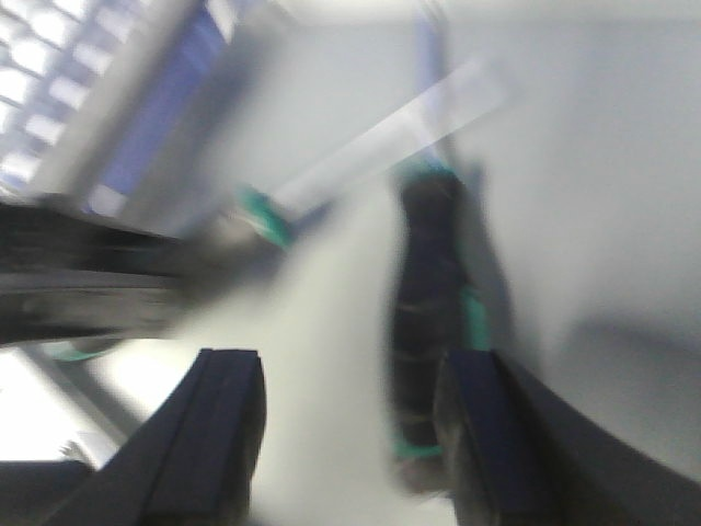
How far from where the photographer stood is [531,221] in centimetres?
21.1

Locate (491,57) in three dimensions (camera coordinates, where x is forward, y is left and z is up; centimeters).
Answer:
(25.8, -6.6, 8.9)

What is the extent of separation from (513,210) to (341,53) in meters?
0.155

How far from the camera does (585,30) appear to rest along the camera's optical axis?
0.232m

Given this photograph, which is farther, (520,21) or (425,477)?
(520,21)

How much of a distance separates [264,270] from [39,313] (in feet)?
0.328

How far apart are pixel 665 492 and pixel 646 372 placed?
0.372 feet

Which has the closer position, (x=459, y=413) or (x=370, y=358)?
(x=459, y=413)

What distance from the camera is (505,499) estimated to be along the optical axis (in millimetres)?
77

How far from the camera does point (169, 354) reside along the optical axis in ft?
0.897

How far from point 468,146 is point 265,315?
12.0 centimetres

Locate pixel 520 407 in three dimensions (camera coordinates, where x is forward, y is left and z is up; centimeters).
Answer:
(9.3, -2.9, -2.8)

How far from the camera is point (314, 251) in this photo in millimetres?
256

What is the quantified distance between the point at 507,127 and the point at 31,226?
0.188 m

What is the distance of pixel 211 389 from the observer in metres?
0.097

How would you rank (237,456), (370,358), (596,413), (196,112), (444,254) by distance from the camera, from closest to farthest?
(237,456) → (596,413) → (444,254) → (370,358) → (196,112)

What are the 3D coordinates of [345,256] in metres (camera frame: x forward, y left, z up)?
(0.247, 0.002, -0.005)

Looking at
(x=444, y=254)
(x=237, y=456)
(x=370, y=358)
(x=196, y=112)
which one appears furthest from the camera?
(x=196, y=112)

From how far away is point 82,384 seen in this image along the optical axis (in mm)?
276

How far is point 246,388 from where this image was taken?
0.098 metres

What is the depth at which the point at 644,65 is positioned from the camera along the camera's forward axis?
0.216 meters

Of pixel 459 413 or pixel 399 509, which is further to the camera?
pixel 399 509
